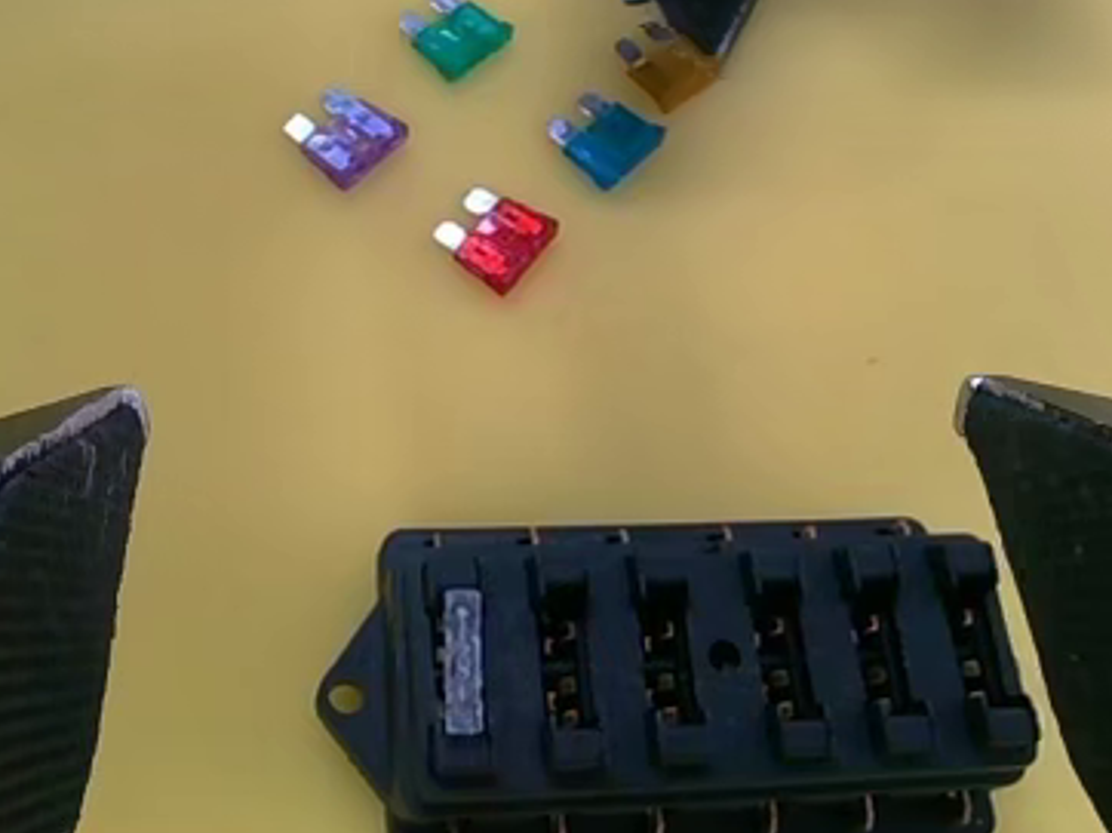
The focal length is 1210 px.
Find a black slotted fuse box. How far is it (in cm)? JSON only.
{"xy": [554, 699], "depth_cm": 16.6}
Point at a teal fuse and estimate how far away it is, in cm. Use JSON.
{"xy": [465, 32], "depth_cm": 23.8}
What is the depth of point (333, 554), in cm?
19.0
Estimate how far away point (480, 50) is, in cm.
23.6
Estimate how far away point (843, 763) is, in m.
0.163
